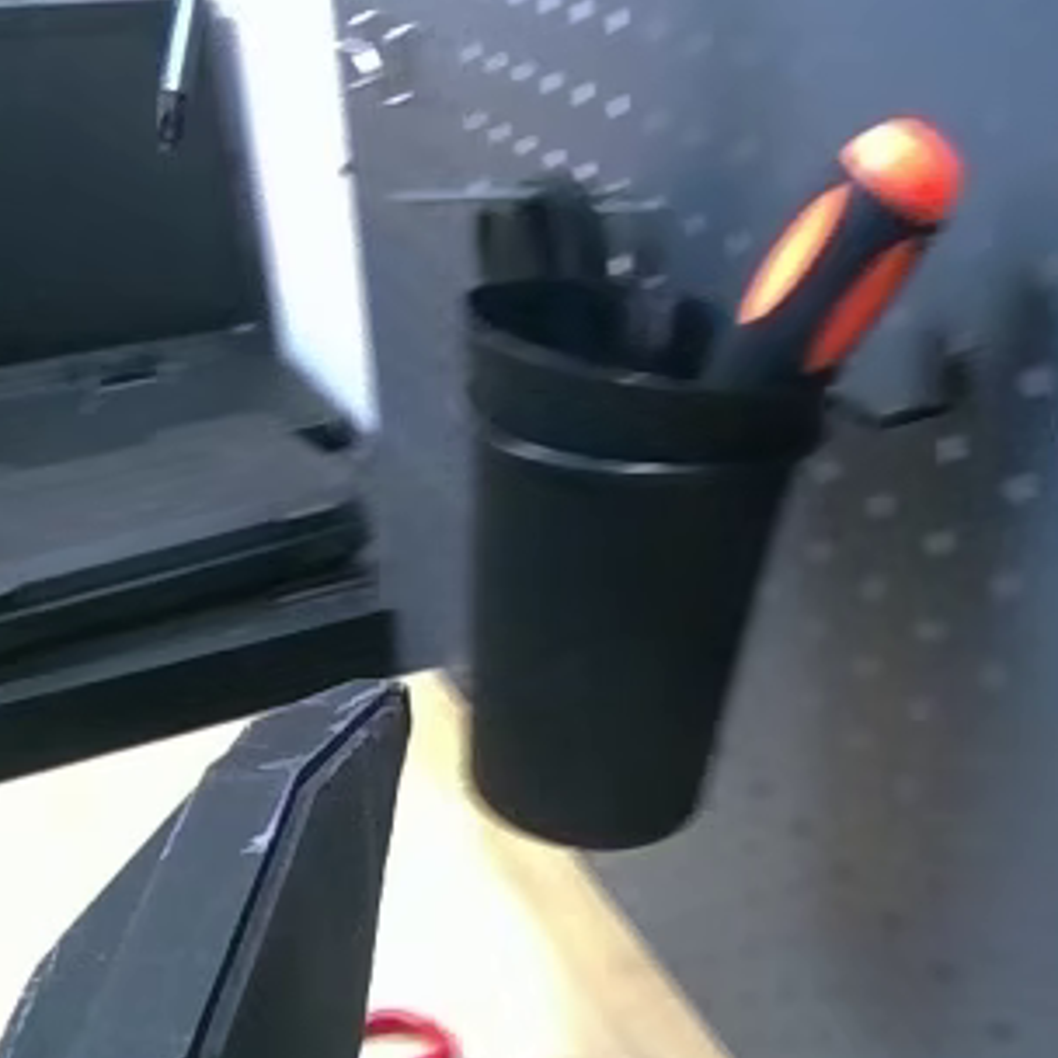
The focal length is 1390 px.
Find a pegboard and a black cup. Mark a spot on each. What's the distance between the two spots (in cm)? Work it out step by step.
Pegboard: pixel (927, 906), depth ≈ 38.0 cm
Black cup: pixel (631, 488), depth ≈ 27.9 cm
Gap in the image plane ≈ 12.8 cm
Depth gap = 38.0 - 27.9 = 10.1 cm
Distance = √(gap in the image plane² + depth gap²) = √(12.8² + 10.1²) = 16.3 cm
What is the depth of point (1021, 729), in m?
0.326
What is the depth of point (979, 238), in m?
0.298
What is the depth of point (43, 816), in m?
0.646
